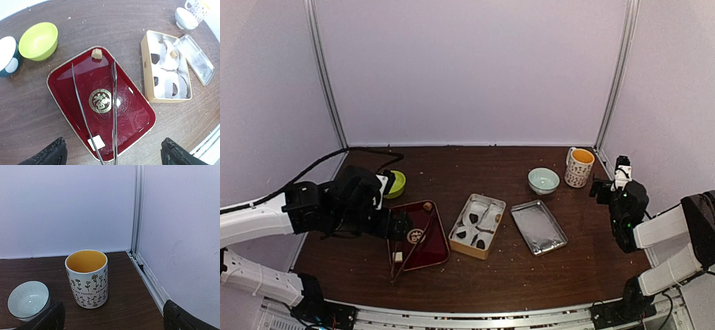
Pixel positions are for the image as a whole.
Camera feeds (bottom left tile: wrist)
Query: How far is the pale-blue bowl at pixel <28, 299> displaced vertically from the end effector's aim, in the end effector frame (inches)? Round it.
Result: 5in down
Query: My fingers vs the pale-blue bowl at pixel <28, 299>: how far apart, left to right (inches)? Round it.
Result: 9in left
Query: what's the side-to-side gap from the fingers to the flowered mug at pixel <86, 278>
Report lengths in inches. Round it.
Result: 2in left
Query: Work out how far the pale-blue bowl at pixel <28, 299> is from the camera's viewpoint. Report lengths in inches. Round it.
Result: 9in
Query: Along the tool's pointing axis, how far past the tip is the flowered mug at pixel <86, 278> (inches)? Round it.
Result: 4in
